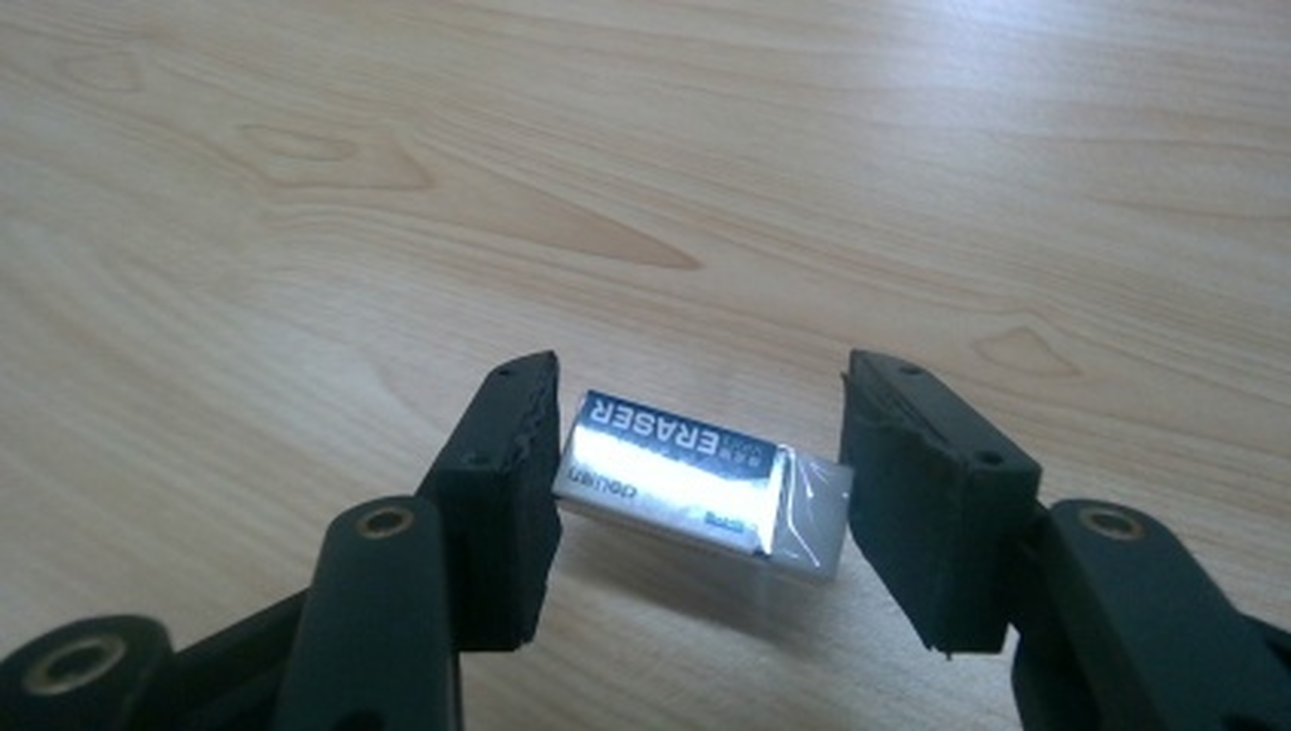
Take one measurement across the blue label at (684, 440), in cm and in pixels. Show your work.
Real size ≈ 2.5 cm
Edge pixels: (584, 411), (771, 466)
Apparent size = √((771 − 584)² + (466 − 411)²) = 195 px
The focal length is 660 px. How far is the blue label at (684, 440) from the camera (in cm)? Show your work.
Depth = focal length × real size ÷ apparent size = 660 × 2.5 ÷ 195 = 8.5 cm
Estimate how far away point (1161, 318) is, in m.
0.14
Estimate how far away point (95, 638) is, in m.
0.05
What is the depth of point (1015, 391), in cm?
13.9
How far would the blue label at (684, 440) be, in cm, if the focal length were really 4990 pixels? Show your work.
Depth = focal length × real size ÷ apparent size = 4990 × 2.5 ÷ 195 = 64.0 cm
